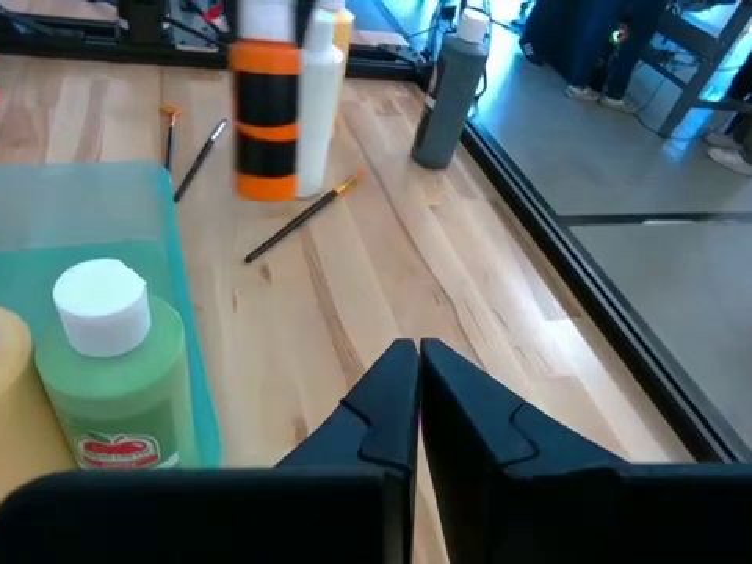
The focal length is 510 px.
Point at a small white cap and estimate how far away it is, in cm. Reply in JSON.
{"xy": [102, 298], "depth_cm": 16.4}
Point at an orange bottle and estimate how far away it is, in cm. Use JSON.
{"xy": [265, 57], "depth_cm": 23.4}
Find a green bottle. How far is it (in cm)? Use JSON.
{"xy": [108, 351], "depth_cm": 17.1}
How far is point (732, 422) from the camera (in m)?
1.578
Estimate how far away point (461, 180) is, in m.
0.580
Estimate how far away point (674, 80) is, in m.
3.126
